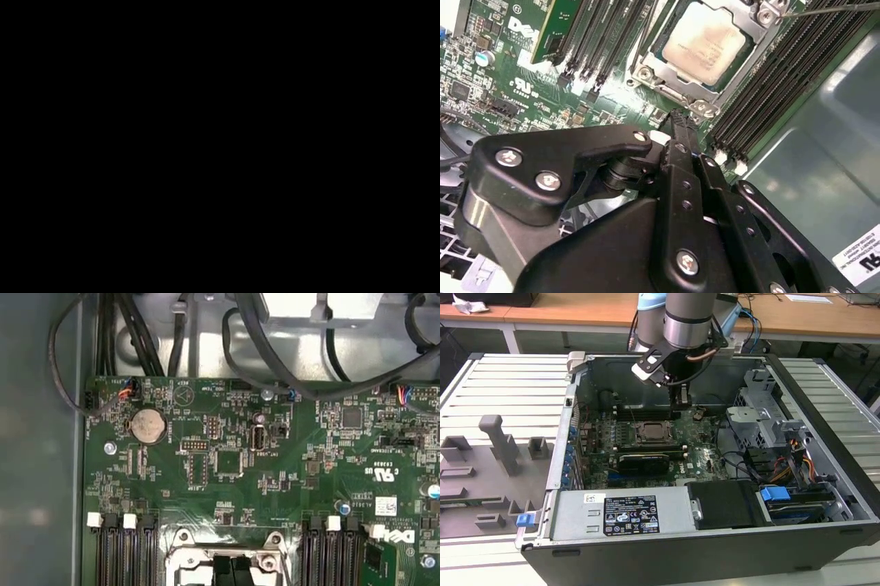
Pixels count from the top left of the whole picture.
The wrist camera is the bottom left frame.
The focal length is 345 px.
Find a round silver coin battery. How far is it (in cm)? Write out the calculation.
Position in the image: (149, 427)
Opposite edges: (136, 412), (161, 438)
Size in pixels = √((161 − 136)² + (438 − 412)²) = 36 px
True size ≈ 2.2 cm
Distance = focal length × true size ÷ size in pixels = 345 × 2.2 ÷ 36 = 21.1 cm
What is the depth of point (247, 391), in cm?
20.7
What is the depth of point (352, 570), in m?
0.203
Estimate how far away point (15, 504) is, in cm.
14.6
